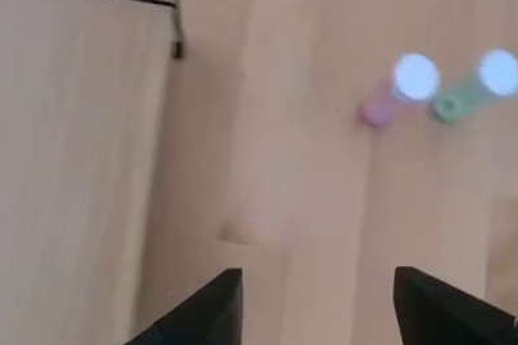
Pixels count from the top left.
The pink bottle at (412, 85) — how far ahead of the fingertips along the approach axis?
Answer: The pink bottle at (412, 85) is 15.3 cm ahead.
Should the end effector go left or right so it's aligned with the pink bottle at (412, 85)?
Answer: The answer is right.
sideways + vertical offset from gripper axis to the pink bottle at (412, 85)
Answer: Go 6.4 cm right and 4.2 cm up.
